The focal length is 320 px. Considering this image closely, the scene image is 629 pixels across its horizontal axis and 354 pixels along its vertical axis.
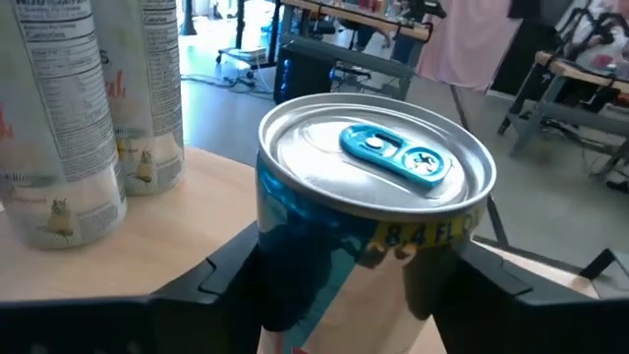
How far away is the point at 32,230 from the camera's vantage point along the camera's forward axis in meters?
0.169

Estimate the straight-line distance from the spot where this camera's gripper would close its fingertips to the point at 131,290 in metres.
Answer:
0.136

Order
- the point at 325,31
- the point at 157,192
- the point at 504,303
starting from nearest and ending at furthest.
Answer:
the point at 504,303, the point at 157,192, the point at 325,31

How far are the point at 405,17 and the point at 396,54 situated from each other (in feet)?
0.990

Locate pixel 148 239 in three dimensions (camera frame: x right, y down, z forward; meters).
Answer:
(-0.109, 0.040, 0.200)

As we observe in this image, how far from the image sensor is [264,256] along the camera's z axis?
0.250 feet

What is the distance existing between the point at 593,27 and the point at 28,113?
142.95 inches

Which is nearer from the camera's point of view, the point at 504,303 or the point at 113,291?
the point at 504,303

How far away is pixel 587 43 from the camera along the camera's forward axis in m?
2.634

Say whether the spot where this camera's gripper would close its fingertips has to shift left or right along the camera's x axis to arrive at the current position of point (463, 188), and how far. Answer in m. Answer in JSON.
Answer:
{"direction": "right", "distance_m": 0.020}

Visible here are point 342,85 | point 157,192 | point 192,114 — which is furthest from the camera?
point 342,85

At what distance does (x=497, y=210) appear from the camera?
7.012 feet

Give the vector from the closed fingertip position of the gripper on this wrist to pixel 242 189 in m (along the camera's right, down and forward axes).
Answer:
(-0.074, -0.008, 0.150)

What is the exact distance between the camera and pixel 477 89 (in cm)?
445.6

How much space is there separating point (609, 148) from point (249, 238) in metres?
3.884

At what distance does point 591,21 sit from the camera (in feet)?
8.712

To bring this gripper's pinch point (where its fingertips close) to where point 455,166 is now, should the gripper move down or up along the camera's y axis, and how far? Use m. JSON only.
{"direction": "up", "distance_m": 0.021}

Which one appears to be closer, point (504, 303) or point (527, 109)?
point (504, 303)

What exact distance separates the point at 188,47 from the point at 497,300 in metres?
4.215

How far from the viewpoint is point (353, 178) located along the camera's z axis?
2.53 inches

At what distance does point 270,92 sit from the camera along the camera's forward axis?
3.069m

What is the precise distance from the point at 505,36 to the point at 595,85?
1793mm

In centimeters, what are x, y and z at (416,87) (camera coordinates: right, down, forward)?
(121.6, -114.1, 406.3)

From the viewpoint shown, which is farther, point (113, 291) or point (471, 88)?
point (471, 88)

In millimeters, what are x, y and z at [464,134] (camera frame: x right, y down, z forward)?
(37, -11, 82)

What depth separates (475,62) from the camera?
4248 millimetres

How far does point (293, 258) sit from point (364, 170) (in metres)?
0.023
